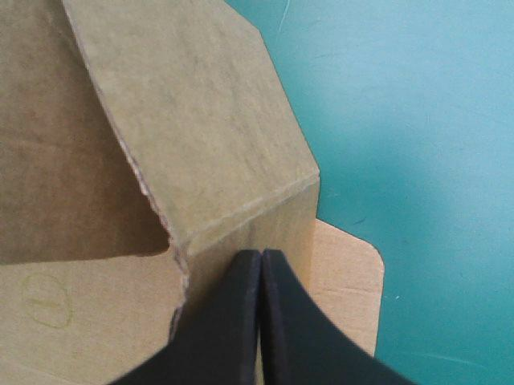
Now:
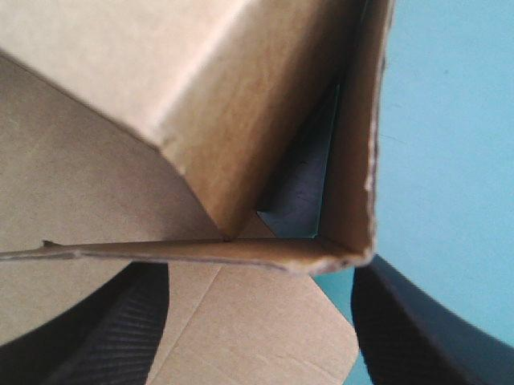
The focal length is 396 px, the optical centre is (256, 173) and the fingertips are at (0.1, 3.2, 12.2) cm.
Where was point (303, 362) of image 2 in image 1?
[339, 290]
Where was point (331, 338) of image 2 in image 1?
[352, 261]
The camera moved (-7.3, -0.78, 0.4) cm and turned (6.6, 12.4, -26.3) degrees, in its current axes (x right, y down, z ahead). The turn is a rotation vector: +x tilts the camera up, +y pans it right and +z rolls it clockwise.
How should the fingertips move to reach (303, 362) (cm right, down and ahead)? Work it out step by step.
Match in image 1: (339, 290)
Lens distortion: small
Corrected for the turn = (339, 290) rotated by (-6.6, -12.4, 26.3) degrees = (184, 346)
Parallax in x = 184 - 303 = -119 px
Pixels from centre = 184 - 256 = -72 px
Depth = (focal length × move right - pixels from centre × move ahead) / parallax = (396 × (-7.3) - (-72) × 0.4) / (-119) = (-2890.8 - (-28.8)) / (-119) = -2862 / (-119) = 24.1 cm
Right of the camera ≈ 2.8 cm
Down from the camera ≈ 11.3 cm
From the fingertips = (right, down, depth) - fingertips = (2.8, 11.3, 24.1) - (0.1, 3.2, 12.2) = (2.7, 8.1, 11.9) cm
Between the fingers? no
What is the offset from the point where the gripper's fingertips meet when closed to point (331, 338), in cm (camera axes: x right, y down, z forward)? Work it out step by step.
Match in image 1: (352, 261)
Lens distortion: small
Corrected for the turn = (352, 261) rotated by (-6.6, -12.4, 26.3) degrees = (209, 322)
Parallax in x = 209 - 331 = -122 px
Pixels from centre = 209 - 256 = -47 px
Depth = (focal length × move right - pixels from centre × move ahead) / parallax = (396 × (-7.3) - (-47) × 0.4) / (-122) = (-2890.8 - (-18.8)) / (-122) = -2872 / (-122) = 23.5 cm
Right of the camera = (x - centre x) × depth / focal length = (331 - 256) × 23.5 / 396 = 4.5 cm
Down from the camera = (y - centre y) × depth / focal length = (338 - 173) × 23.5 / 396 = 9.8 cm
From the fingertips = (right, down, depth) - fingertips = (4.5, 9.8, 23.5) - (0.1, 3.2, 12.2) = (4.4, 6.6, 11.3) cm
Between the fingers? no
